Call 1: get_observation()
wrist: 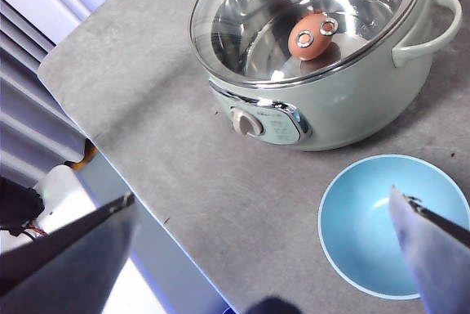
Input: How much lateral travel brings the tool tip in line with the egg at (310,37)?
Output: 1.6 inches right.
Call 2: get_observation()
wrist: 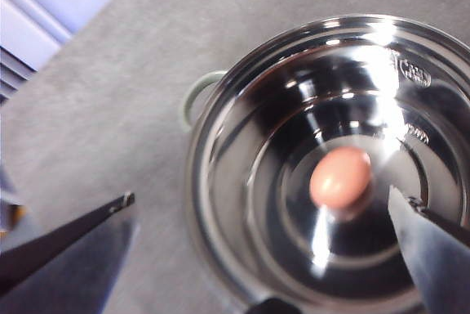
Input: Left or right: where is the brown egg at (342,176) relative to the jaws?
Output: Right.
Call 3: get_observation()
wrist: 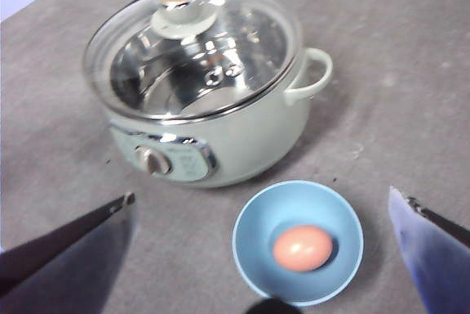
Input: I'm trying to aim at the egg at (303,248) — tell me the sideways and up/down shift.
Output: 1.4 inches right, then 6.3 inches down.
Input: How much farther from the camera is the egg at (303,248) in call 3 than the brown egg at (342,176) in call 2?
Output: 2.2 inches.
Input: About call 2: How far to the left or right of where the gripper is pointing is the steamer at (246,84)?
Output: 0.7 inches left.
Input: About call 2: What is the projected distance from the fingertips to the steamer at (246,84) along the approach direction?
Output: 7.8 inches.
